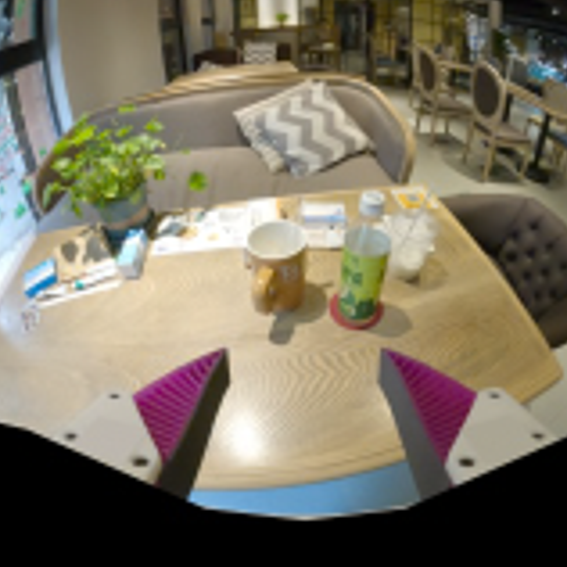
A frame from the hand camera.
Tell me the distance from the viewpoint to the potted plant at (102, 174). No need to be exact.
roughly 54cm
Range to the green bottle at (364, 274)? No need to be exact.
roughly 42cm
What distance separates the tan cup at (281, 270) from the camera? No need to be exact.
roughly 44cm
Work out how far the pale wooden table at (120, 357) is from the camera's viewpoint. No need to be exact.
roughly 46cm
